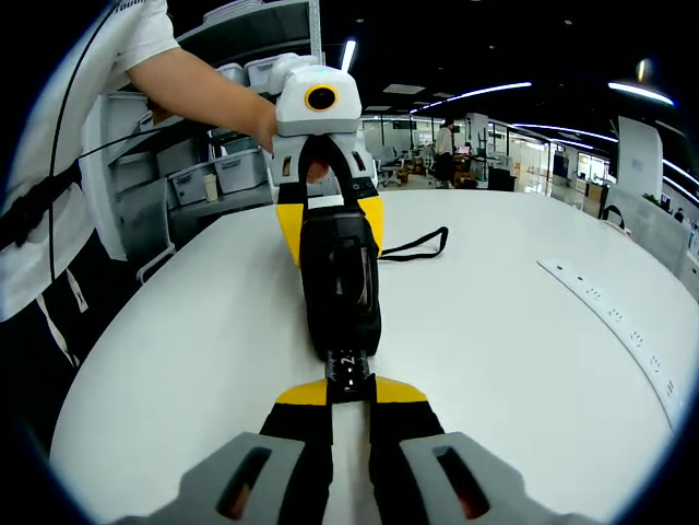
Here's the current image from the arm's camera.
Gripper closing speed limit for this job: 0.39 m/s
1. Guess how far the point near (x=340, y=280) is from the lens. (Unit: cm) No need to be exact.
12
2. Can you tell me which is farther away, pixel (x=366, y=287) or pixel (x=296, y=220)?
pixel (x=296, y=220)
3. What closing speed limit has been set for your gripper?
0.39 m/s
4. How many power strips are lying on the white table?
One
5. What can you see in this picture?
A black pouch-like object with a strap is held over a white table between your gripper's yellow-and-black fingers and another similar gripper held by a person, with a white power strip to the right and an office behind.
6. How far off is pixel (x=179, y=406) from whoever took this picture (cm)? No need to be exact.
10
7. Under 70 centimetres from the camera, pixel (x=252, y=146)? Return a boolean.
False
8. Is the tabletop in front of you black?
No, it's white.
